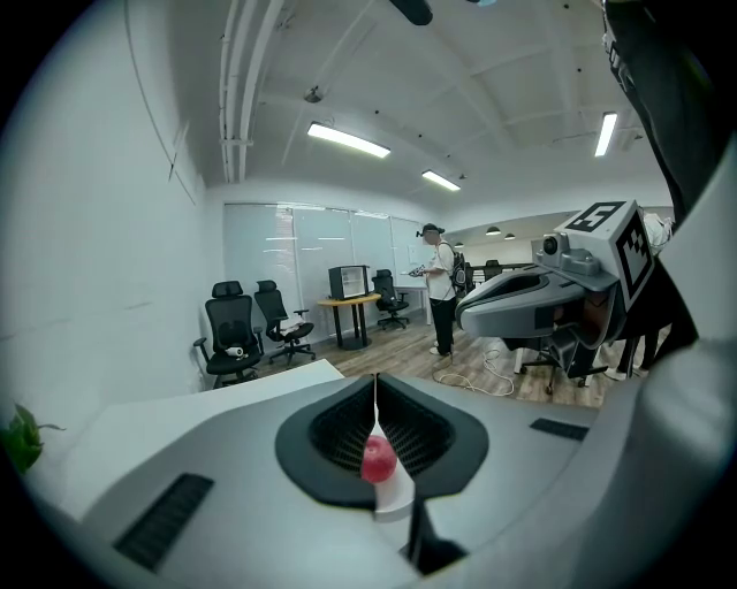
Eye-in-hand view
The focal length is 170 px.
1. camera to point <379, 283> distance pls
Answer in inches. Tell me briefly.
Looking through the camera, point <379, 283> is about 138.6 in away.
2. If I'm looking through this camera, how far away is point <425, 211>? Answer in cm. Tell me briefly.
In camera coordinates, point <425, 211> has a depth of 464.3 cm.
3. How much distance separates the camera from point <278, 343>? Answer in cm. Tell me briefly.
From the viewpoint of this photo, point <278, 343> is 244.5 cm away.
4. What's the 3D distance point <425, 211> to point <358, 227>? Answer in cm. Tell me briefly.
The actual distance between point <425, 211> and point <358, 227> is close to 247.8 cm.
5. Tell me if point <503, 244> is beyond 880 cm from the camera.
Nope.
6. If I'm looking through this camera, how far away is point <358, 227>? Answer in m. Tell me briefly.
In camera coordinates, point <358, 227> has a depth of 3.345 m.
